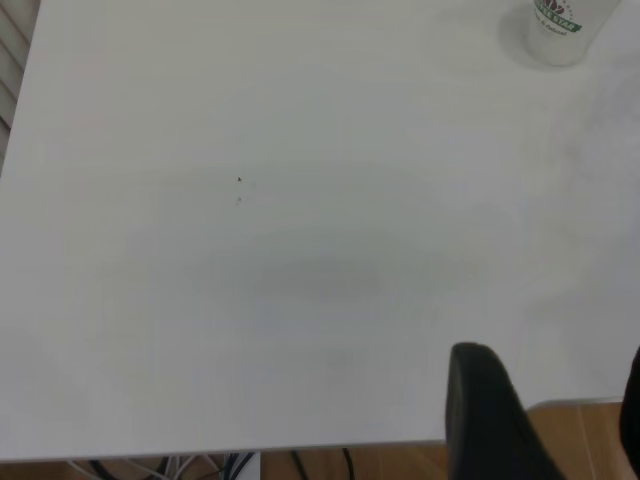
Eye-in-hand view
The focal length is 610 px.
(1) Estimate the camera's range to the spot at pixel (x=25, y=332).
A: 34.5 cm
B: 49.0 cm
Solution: B: 49.0 cm
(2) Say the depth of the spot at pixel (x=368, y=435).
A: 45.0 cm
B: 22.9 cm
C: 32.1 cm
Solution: A: 45.0 cm
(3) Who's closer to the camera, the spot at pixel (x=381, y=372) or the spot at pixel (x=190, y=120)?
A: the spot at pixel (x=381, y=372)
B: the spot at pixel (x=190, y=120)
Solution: A: the spot at pixel (x=381, y=372)
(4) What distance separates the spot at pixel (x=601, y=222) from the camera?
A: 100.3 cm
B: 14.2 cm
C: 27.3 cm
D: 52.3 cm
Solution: D: 52.3 cm
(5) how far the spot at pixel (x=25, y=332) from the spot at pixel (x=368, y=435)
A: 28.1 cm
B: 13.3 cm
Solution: A: 28.1 cm
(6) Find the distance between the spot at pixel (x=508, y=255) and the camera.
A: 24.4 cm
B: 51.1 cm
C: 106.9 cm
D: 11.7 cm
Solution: B: 51.1 cm
